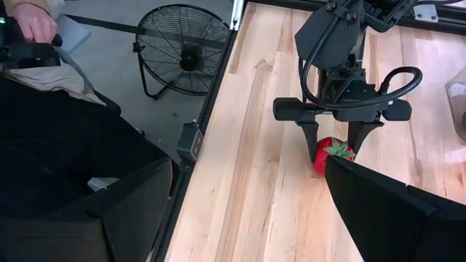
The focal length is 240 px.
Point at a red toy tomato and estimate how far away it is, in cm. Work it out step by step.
Pixel: (330, 145)
Edges: (312, 164), (347, 144)
Size in pixels = √((347 − 312)² + (164 − 144)²) = 40 px
Actual size ≈ 6.0 cm
Depth = focal length × actual size ÷ size in pixels = 240 × 6.0 ÷ 40 = 36.0 cm
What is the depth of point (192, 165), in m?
0.405
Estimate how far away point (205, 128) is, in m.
0.439
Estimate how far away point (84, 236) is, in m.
0.052
